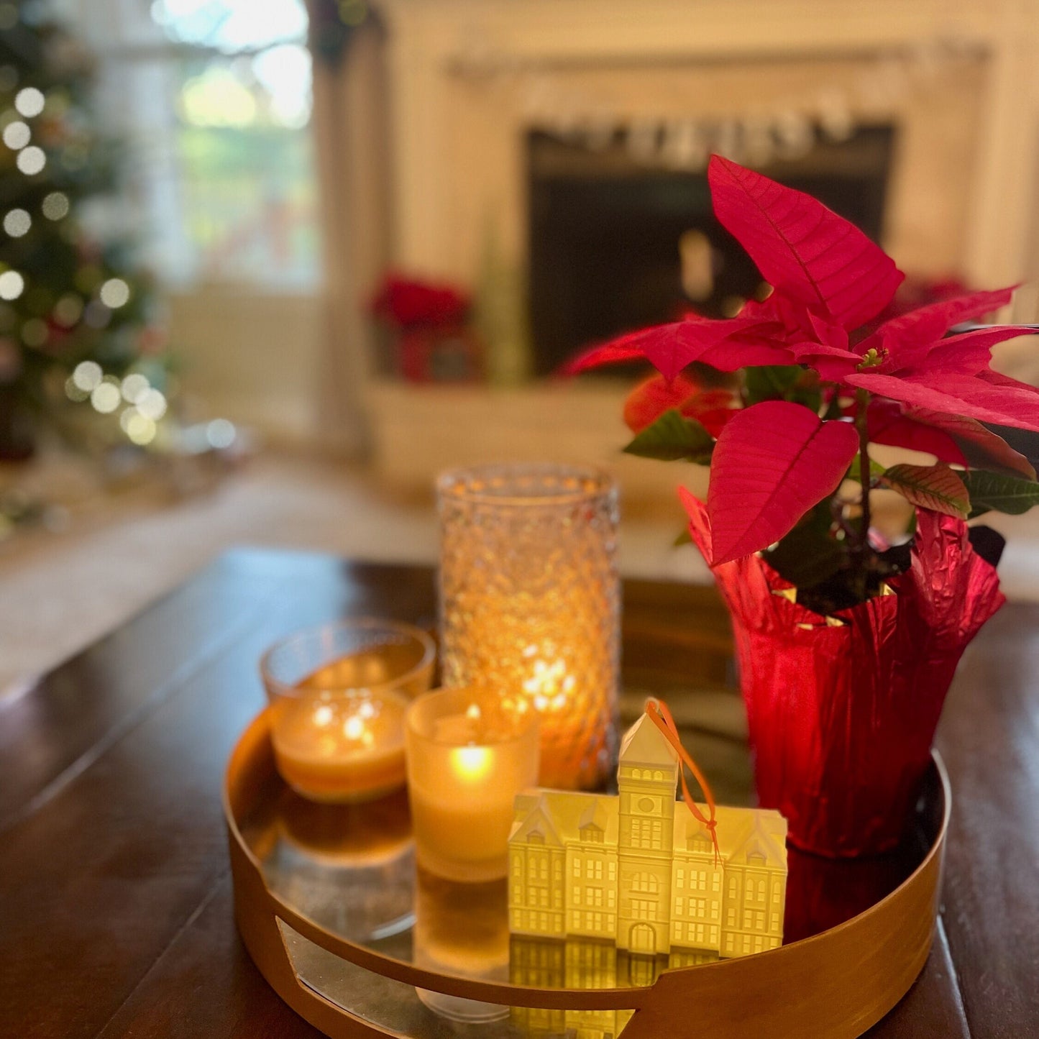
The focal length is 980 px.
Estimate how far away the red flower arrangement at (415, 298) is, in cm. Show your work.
Edge pixels: (374, 294), (466, 317)
Actual span: about 29.0 cm
Span in pixels = sqrt((466 - 374)^2 + (317 - 294)^2) = 95 px
Depth = focal length * actual span / span in pixels = 980 * 29.0 / 95 = 299.2 cm
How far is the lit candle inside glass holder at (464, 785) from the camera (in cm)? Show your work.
Edge pixels: (471, 687), (471, 882)
Actual span: about 11.8 cm
Span in pixels = 882 - 687 = 195 px
Depth = focal length * actual span / span in pixels = 980 * 11.8 / 195 = 59.3 cm
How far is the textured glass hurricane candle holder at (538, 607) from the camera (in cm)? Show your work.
Edge pixels: (538, 466), (544, 787)
Actual span: about 22.0 cm
Span in pixels = sqrt((544 - 538)^2 + (787 - 466)^2) = 321 px
Depth = focal length * actual span / span in pixels = 980 * 22.0 / 321 = 67.2 cm
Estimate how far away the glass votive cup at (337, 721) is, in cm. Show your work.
Edge pixels: (348, 620), (348, 802)
Actual span: about 12.9 cm
Span in pixels = 802 - 620 = 182 px
Depth = focal length * actual span / span in pixels = 980 * 12.9 / 182 = 69.5 cm
